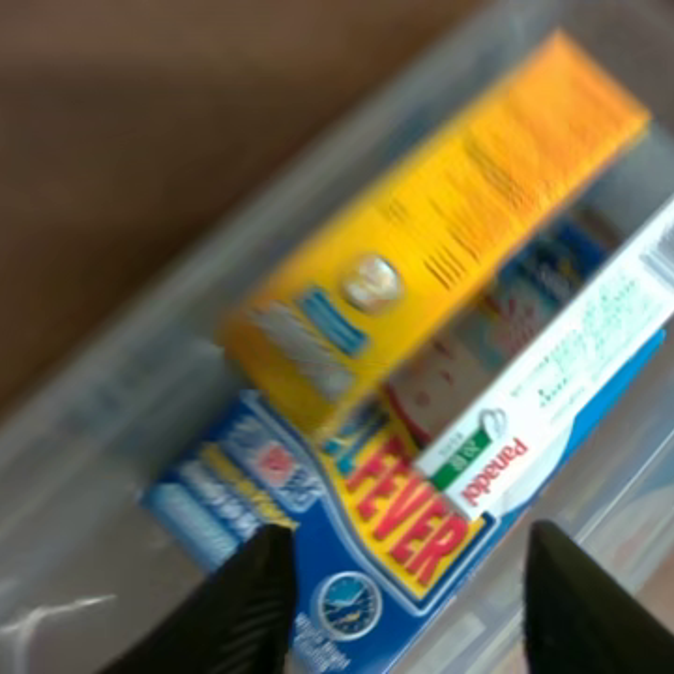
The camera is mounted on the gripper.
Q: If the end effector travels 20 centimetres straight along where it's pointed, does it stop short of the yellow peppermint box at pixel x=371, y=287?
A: No
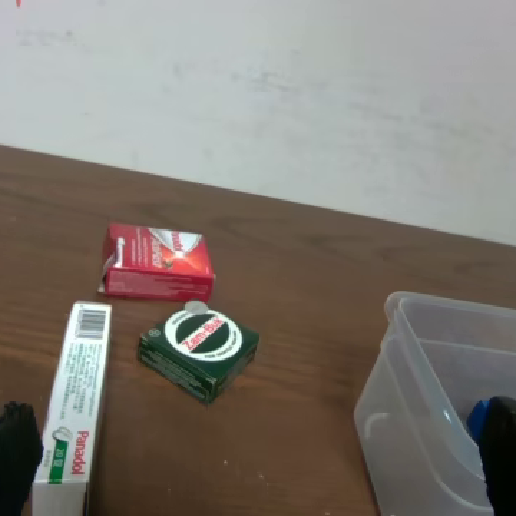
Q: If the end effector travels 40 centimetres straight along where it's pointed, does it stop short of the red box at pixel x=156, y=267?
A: No
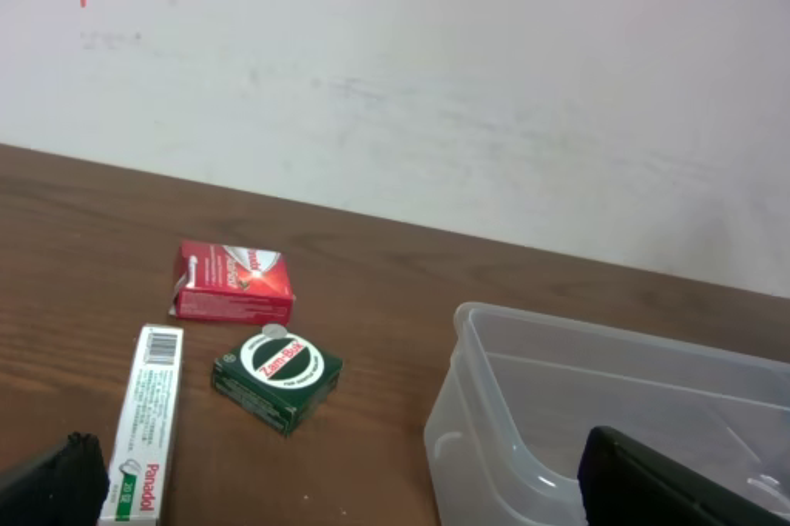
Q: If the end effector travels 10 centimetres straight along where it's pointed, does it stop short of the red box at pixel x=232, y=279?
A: Yes
